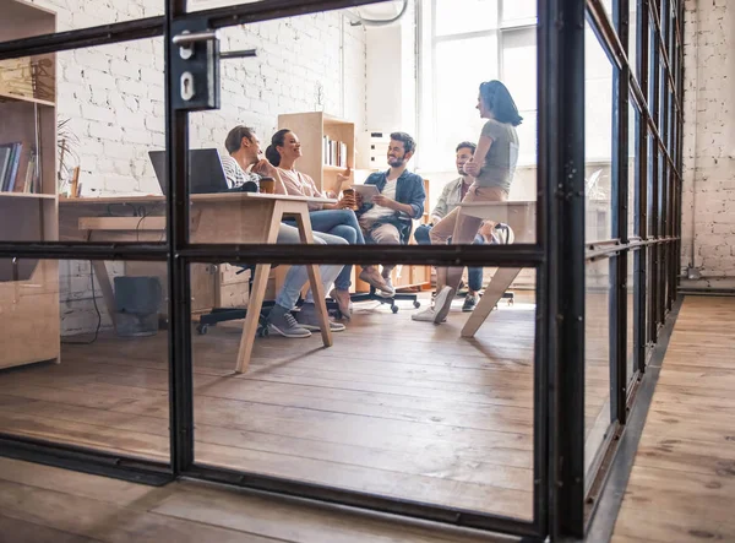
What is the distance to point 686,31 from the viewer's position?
6.24 m

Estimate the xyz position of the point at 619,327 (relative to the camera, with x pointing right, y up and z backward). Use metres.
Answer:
(0.64, -0.14, -1.75)

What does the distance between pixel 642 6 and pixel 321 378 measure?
1653mm

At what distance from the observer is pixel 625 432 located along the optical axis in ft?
5.75

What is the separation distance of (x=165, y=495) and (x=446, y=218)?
9.07 feet

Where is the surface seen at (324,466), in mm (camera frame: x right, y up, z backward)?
(-95, -427, -1509)

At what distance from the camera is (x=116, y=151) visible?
12.8 feet

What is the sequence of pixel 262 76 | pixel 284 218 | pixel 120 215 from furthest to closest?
pixel 262 76 > pixel 120 215 > pixel 284 218

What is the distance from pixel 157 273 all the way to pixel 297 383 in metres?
1.71

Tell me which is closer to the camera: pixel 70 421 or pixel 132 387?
pixel 70 421

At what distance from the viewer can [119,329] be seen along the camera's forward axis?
142 inches

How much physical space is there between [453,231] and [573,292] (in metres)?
2.59

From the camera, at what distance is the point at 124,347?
3.26m

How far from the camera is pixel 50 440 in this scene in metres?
1.64

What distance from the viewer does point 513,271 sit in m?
3.39

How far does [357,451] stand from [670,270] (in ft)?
11.0

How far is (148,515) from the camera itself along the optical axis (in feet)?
4.04

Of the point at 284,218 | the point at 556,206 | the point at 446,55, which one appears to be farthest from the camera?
the point at 446,55

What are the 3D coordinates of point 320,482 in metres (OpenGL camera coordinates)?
(-0.10, -0.43, -1.41)

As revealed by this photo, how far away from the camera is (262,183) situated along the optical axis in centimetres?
312

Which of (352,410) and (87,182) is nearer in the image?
(352,410)

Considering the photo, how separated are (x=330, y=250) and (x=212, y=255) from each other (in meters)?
0.27

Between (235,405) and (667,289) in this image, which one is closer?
(235,405)
